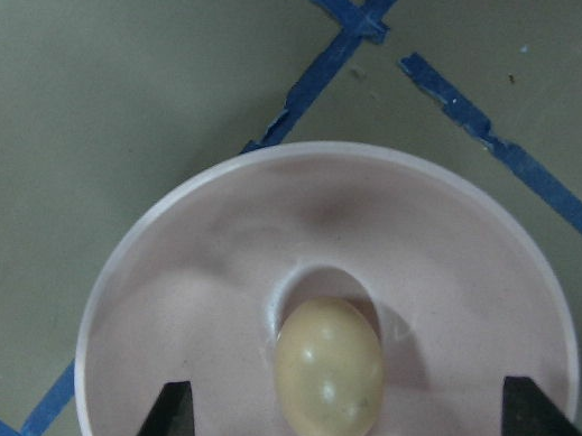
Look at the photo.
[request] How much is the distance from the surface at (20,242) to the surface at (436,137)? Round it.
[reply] approximately 0.18 m
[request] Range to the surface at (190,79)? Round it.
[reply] approximately 0.20 m
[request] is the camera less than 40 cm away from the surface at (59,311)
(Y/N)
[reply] Y
